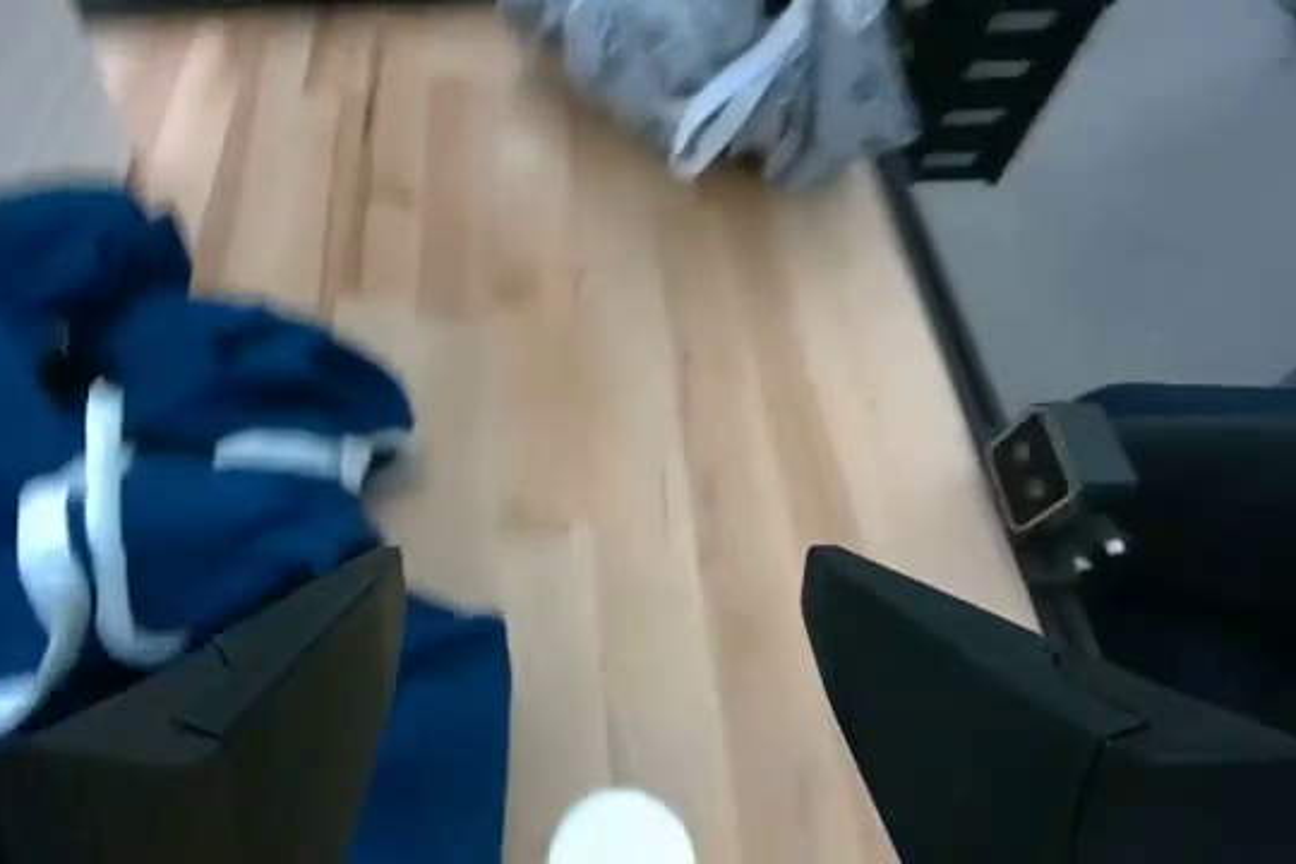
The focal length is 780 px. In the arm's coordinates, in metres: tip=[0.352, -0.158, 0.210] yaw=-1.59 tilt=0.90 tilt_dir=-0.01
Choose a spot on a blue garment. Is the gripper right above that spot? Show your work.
Blue garment: at (46, 310)
Going straight down, the gripper lands at: (574, 794)
Offset right in the picture ≈ -0.195 m
Offset up in the picture ≈ 0.149 m
Picture right, in the arm's axes = (cos(yaw), sin(yaw)) = (cos(-1.59), sin(-1.59)) = (-0.019, -1.000)
Picture up, in the arm's axes = (-sin(yaw), cos(yaw)) = (1.000, -0.019)
Move = offset right × picture right + offset up × picture up = -0.195 × (-0.019, -1.000) + 0.149 × (1.000, -0.019) = (0.153, 0.192) m
New position = tip + move = (0.352, -0.158) + (0.153, 0.192) = (0.505, 0.034) m
Distance to move = √(0.153² + 0.192²) = 0.246 m
Lined up (within 0.02 m)? 0.246 ≥ 0.02, so no
